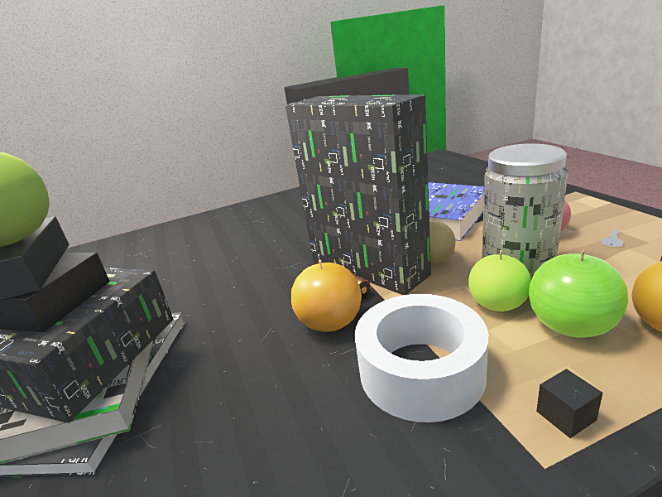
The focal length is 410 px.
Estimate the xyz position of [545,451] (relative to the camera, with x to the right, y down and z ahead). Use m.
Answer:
(0.157, 0.148, 0.303)

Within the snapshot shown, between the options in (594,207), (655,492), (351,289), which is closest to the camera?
(655,492)

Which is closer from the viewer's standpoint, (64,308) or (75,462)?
(75,462)

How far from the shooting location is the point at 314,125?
0.48 m

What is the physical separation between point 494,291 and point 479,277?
2.1 centimetres

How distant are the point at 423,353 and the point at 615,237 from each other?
0.34 meters

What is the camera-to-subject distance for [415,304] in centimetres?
40.1

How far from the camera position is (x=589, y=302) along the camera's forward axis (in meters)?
0.36

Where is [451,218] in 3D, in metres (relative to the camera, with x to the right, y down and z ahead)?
(0.173, -0.043, 0.595)

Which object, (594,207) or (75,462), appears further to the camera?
(594,207)

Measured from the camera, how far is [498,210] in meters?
0.45

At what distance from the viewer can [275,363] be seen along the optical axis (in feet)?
1.40

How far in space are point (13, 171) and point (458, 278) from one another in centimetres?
46.1

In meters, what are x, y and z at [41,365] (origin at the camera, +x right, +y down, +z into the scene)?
(-0.217, 0.088, 0.310)

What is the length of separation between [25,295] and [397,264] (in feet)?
1.18

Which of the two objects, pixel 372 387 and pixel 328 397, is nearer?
pixel 372 387

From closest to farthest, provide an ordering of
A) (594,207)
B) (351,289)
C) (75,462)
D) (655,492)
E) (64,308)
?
(655,492) < (75,462) < (64,308) < (351,289) < (594,207)

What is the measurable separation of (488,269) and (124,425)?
1.213 feet

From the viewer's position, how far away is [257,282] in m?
0.58

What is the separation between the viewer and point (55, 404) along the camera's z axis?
32.4cm

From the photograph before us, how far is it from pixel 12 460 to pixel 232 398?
17.9 cm

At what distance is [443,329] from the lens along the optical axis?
1.309ft

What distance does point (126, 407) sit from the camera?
1.176 ft
